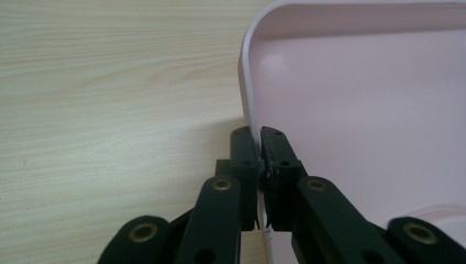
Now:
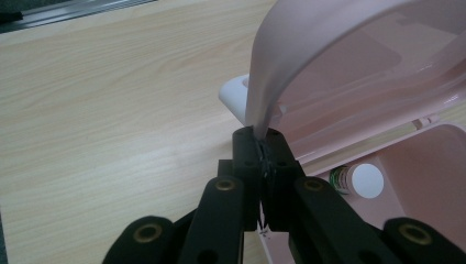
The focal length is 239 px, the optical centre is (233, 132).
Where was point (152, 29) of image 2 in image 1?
[153, 18]
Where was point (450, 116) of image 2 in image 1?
out of view
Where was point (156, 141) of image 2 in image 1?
[130, 181]
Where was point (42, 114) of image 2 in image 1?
out of view
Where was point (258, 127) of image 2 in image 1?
moved
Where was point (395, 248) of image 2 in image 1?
on the gripper
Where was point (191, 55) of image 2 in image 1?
[201, 67]
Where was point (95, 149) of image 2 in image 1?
[33, 179]
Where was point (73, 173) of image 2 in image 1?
out of view
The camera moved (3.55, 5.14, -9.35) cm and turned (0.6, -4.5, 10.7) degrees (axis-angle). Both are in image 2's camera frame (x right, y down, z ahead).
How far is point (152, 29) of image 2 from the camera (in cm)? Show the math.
In image 1: (153, 18)
Lens distortion: small
Without the rotation = (153, 18) rotated by (-0.6, 4.5, -10.7) degrees = (155, 39)
Parallax in y = 39 − 29 = 10 px
Pixels from centre = 39 − 132 = -93 px
Depth = (focal length × move down − pixels from centre × move ahead) ÷ parallax = (239 × 5.14 − (-93) × (-9.35)) ÷ 10 = (1228.46 − 869.55) ÷ 10 = 358.91 ÷ 10 = 35.9 cm
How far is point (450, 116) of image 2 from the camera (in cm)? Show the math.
In image 1: out of view, so can't triangulate
Depth by eye ≈ 36.7 cm
